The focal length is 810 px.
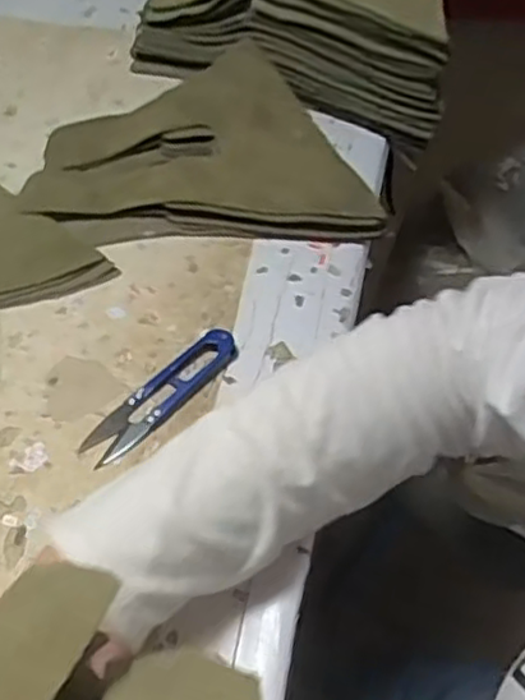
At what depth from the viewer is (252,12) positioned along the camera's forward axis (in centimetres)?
54.7

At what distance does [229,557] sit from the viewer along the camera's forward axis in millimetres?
347

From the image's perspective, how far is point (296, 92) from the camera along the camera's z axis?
55.8 cm

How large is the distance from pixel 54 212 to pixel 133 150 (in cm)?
6.9

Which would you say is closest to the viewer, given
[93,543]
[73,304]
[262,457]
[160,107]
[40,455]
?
[93,543]

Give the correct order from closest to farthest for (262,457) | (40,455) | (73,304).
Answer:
(262,457) < (40,455) < (73,304)

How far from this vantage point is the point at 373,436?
1.213 feet

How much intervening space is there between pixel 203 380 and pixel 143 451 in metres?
0.05

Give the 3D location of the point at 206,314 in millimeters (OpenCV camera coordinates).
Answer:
(-33, -20, 472)

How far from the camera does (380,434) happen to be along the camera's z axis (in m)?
0.37

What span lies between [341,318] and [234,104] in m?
0.17

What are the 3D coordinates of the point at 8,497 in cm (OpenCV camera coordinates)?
(-13.2, 7.7, 40.4)

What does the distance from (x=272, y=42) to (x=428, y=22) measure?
104mm

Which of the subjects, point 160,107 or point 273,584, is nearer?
point 273,584

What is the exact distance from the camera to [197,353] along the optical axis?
45.3cm

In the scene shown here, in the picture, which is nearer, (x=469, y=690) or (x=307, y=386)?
(x=307, y=386)

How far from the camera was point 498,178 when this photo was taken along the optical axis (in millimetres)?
726

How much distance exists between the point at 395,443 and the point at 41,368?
203 millimetres

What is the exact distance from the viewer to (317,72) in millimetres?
546

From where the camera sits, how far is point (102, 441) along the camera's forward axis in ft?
1.39

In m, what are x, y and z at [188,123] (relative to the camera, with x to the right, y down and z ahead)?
(-0.049, -0.144, 0.537)

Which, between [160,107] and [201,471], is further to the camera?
[160,107]

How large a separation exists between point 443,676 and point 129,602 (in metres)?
0.30
